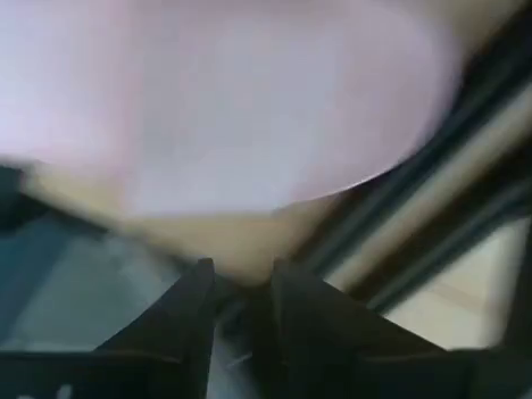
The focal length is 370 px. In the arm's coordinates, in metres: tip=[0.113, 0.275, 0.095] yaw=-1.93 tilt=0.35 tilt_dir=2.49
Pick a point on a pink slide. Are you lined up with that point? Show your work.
Pink slide: at (265, 117)
Spot straight below the gripper: (253, 155)
Gap right in the image ≈ 0.003 m
Gap up in the image ≈ 0.017 m
Image right, in the arm's axes = (cos(yaw), sin(yaw)) = (cos(-1.93), sin(-1.93)) = (-0.352, -0.936)
Image up, in the arm's axes = (-sin(yaw), cos(yaw)) = (0.936, -0.352)
Move = gap right * image right + gap up * image up = 0.003 * (-0.352, -0.936) + 0.017 * (0.936, -0.352) = (0.015, -0.009) m
Goal = tip + move = (0.113, 0.275) + (0.015, -0.009) = (0.128, 0.266) m
Length of the move = sqrt(0.015^2 + (-0.009)^2) = 0.017 m
Lined up (within 0.02 m)? 0.017 < 0.02, so yes
